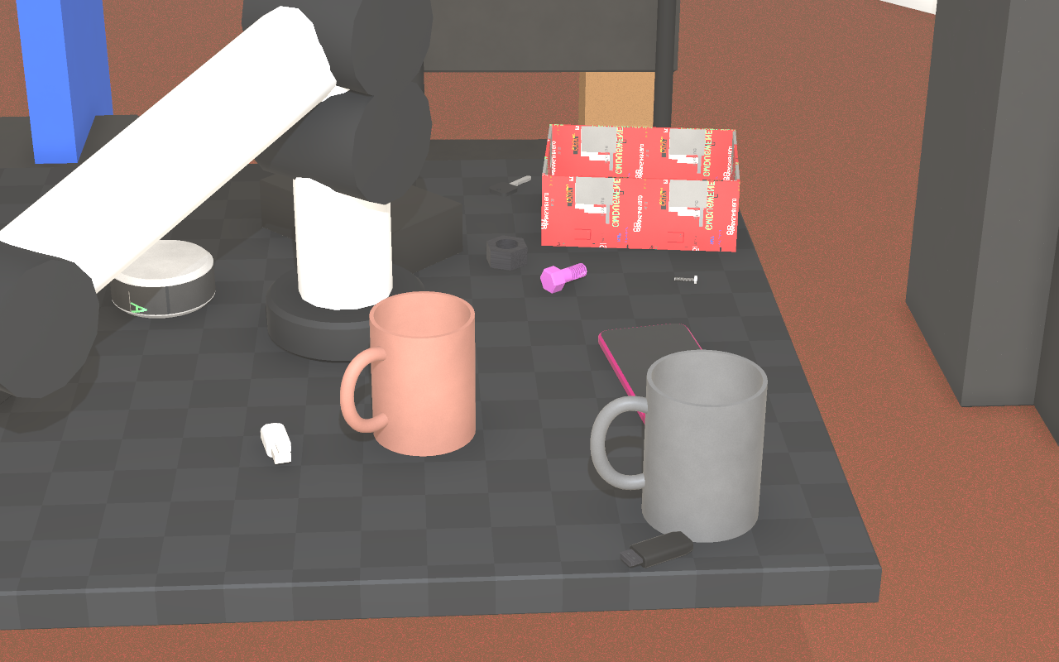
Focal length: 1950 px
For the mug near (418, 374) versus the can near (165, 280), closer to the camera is the mug.
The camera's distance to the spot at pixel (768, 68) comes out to 4.71 m.
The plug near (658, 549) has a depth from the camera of 1.27 m.
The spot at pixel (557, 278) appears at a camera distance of 1.62 m.
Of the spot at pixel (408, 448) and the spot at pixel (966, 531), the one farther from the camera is the spot at pixel (966, 531).
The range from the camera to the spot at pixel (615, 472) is 1.31 m.
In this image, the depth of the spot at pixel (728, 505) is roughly 1.29 m.
